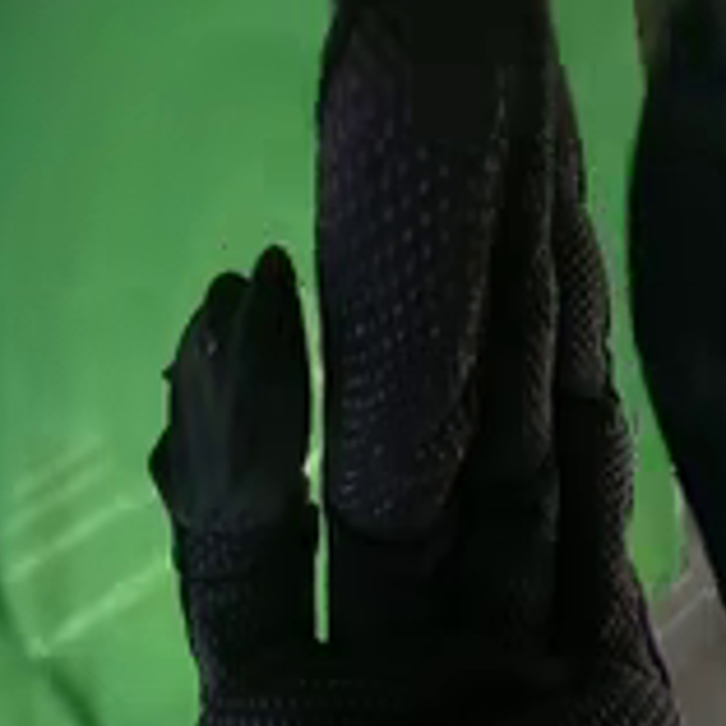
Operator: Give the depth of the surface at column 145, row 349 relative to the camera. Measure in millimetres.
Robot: The camera is 1164 millimetres from the surface at column 145, row 349.
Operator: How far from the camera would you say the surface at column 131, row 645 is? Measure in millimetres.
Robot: Estimated at 1214 millimetres.
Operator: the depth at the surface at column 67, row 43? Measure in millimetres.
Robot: I'd say 1080 millimetres.
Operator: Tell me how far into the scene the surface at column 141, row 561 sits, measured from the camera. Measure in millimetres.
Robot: The depth is 1204 millimetres.
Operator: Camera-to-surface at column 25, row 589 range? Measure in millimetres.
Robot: Roughly 1152 millimetres from the viewpoint.
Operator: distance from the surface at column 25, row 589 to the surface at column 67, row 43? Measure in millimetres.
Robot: Straight line: 632 millimetres.
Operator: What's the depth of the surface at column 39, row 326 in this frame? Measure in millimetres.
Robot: Looks like 1117 millimetres.
